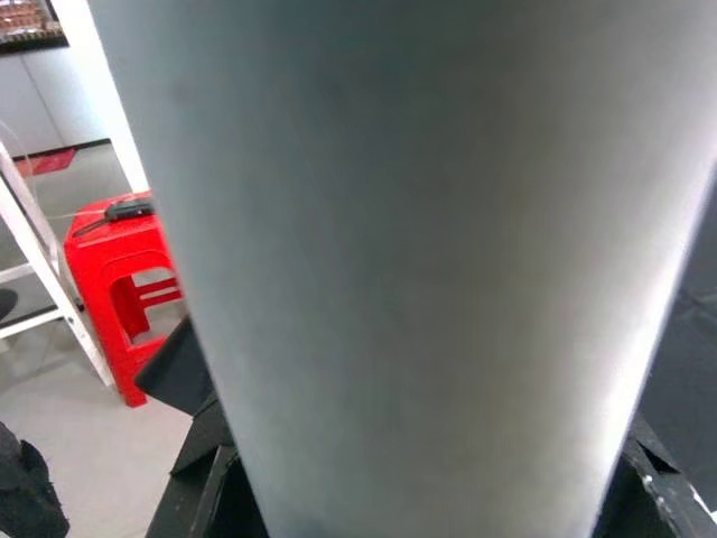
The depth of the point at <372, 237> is 0.036 meters.
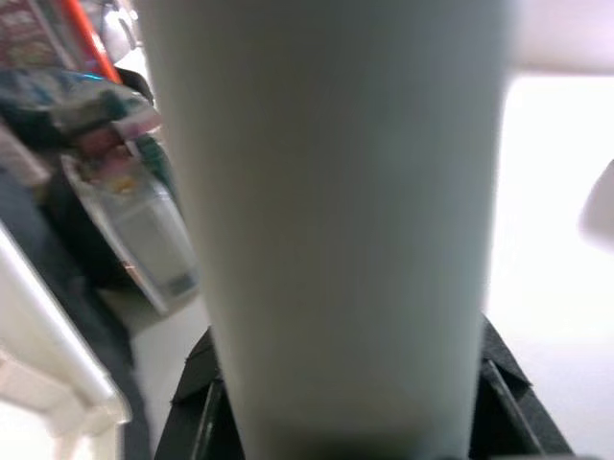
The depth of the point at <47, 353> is 0.363 meters.
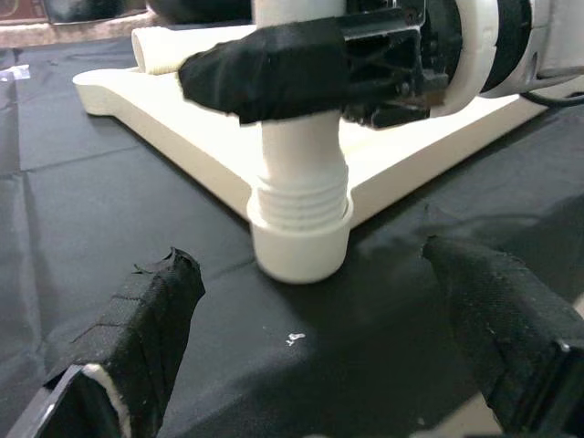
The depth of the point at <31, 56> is 0.635 meters.
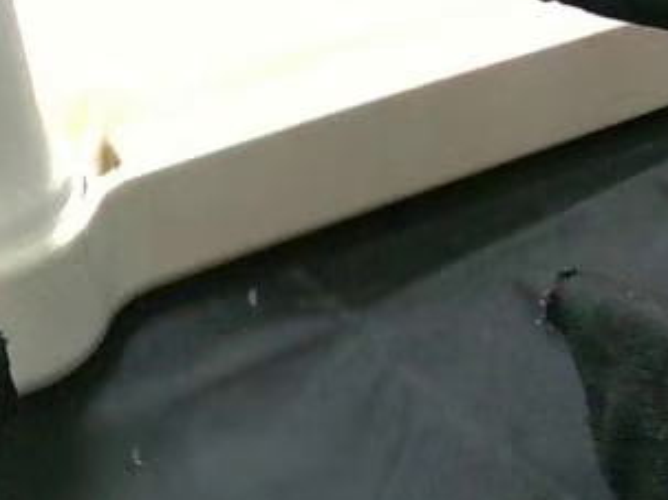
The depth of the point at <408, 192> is 0.252 meters.
